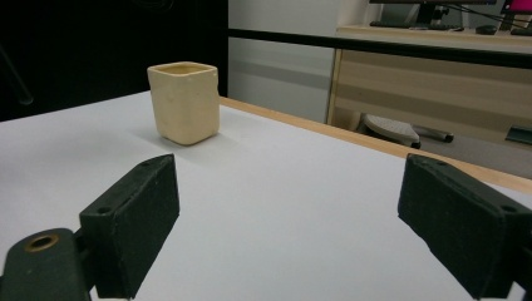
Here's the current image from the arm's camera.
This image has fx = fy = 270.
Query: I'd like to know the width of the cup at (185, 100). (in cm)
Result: 9.9 cm.
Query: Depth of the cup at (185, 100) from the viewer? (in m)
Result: 0.379 m.
